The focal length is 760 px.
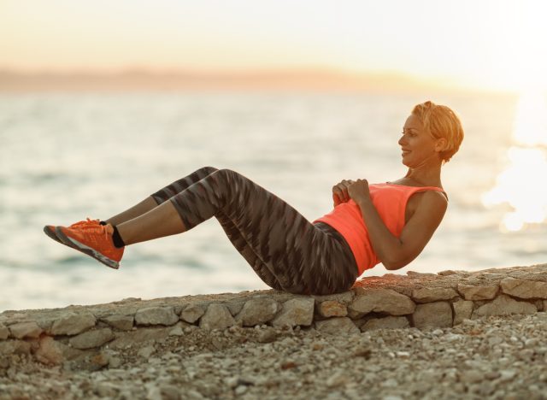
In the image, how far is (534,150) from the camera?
3178 centimetres

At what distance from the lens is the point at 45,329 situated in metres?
4.32

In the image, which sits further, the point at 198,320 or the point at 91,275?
the point at 91,275

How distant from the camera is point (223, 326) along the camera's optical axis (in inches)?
180

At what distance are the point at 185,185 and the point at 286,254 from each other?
77 cm

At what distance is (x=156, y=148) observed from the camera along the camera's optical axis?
34000 millimetres

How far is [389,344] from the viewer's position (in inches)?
171

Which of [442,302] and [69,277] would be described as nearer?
[442,302]

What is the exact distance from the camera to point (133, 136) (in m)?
41.4

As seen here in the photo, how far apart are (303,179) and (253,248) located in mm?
17653

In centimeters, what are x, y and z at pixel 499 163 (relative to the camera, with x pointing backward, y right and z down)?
(-2652, 792, -127)

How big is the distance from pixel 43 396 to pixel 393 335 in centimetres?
202

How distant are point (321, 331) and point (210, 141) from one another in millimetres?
34254

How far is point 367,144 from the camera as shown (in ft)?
113

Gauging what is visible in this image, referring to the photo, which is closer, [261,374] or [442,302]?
[261,374]

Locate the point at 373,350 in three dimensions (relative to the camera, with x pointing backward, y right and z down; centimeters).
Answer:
(-418, 55, 83)

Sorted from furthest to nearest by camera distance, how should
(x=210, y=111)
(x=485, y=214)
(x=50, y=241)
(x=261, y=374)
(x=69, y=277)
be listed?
(x=210, y=111) > (x=485, y=214) > (x=50, y=241) > (x=69, y=277) > (x=261, y=374)

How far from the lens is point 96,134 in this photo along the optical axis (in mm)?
40844

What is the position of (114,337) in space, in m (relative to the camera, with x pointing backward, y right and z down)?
(-4.46, -0.94, 0.81)

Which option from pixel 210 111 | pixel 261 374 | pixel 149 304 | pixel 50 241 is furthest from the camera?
pixel 210 111

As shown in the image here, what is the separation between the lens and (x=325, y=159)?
93.6 feet

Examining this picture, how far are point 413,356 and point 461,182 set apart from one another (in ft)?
58.6

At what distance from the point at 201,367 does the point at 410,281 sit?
180cm
